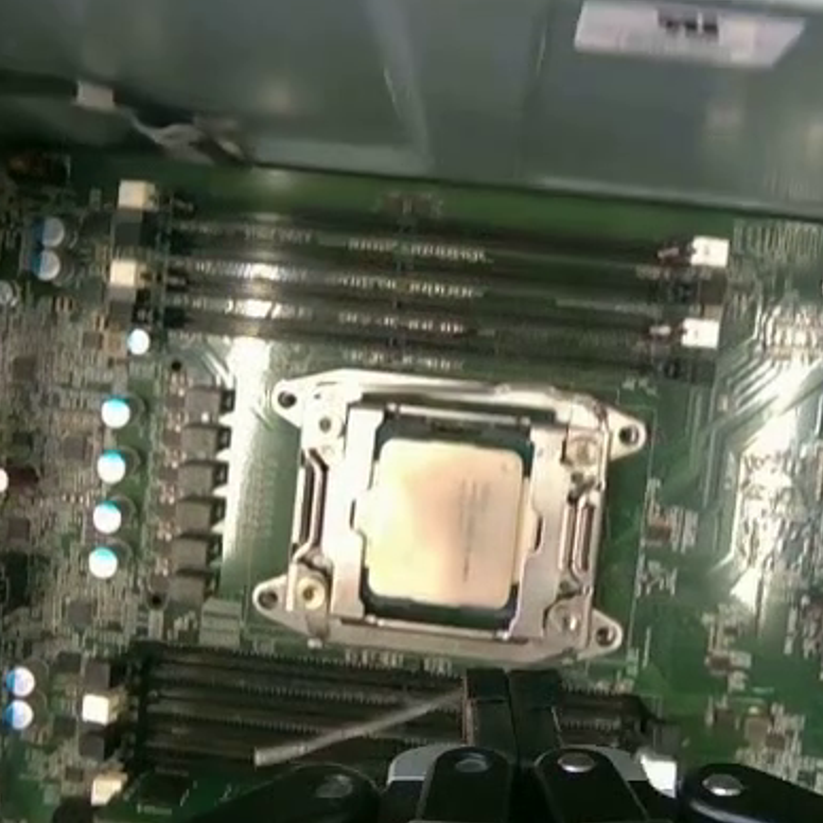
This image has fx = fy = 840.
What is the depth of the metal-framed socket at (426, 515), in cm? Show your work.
True size ~ 8.5 cm
Endpoints: (293, 501), (601, 535)
Size in pixels = sqrt((601 - 293)**2 + (535 - 501)**2) = 310 px
Distance from the camera = focal length * true size / size in pixels = 840 * 8.5 / 310 = 23.0 cm
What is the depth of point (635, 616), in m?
0.237
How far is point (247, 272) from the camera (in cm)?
23.4
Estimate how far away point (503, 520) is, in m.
0.228
